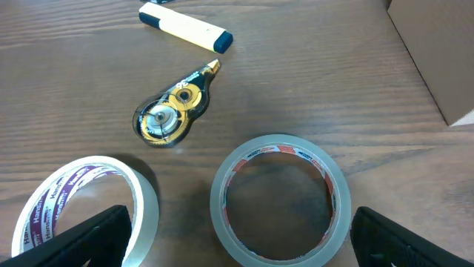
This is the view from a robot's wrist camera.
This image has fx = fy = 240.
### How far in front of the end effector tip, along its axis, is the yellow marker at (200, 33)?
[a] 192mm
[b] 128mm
[a]

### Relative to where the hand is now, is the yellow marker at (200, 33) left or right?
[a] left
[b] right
[a]

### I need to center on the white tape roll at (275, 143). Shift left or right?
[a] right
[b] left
[a]

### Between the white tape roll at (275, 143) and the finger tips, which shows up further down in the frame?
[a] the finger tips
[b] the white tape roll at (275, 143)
[a]

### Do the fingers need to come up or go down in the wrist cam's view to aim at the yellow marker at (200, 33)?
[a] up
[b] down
[a]

